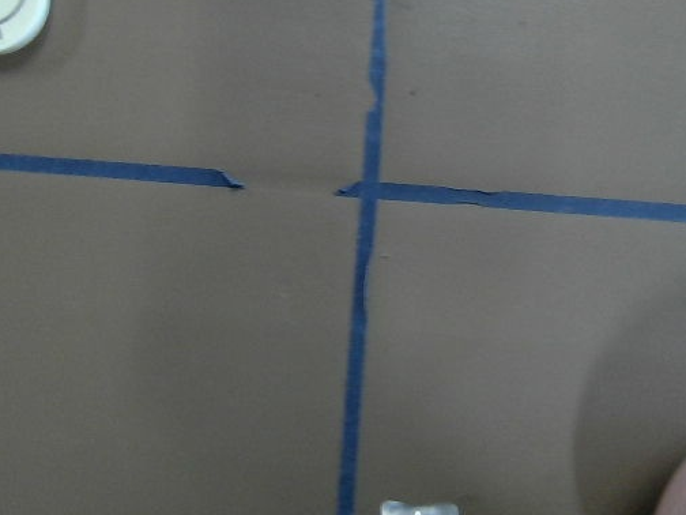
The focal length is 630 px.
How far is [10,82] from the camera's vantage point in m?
0.379

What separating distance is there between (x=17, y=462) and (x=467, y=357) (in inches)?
10.73

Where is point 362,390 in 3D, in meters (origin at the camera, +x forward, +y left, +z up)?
(0.366, -0.012, -0.076)

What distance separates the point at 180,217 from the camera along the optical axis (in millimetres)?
372

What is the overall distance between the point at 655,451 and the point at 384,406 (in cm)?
15.4

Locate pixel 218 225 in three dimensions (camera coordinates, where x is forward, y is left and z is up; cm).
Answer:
(37.0, 7.3, 1.9)

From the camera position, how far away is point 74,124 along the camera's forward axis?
1.234 feet

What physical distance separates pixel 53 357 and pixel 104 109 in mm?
149

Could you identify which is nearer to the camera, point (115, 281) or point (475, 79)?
point (475, 79)

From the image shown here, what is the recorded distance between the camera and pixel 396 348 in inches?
14.31

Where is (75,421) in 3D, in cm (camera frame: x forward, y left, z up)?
(38.2, 15.7, -9.6)

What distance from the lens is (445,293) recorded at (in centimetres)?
36.0

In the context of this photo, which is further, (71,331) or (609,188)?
(71,331)

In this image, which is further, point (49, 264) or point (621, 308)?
point (49, 264)

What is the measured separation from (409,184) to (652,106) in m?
0.145

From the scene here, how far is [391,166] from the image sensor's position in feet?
1.182

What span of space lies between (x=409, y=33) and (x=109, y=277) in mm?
225

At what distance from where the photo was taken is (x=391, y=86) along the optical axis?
1.177 feet

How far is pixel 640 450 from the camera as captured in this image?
352mm

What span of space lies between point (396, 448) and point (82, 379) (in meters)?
0.189

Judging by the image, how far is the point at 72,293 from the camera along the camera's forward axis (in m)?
0.380
